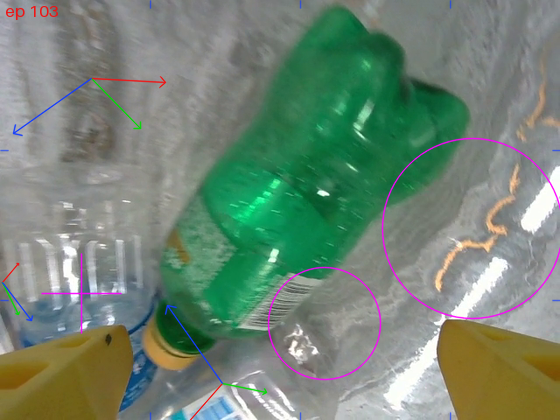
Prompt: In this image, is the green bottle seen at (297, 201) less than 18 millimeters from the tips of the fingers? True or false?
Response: false

